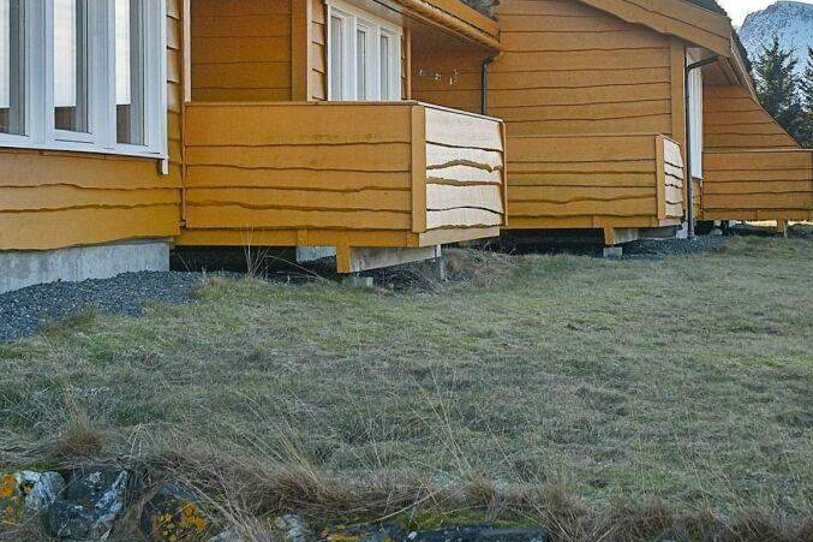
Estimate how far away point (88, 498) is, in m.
4.34
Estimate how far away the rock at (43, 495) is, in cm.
438.3
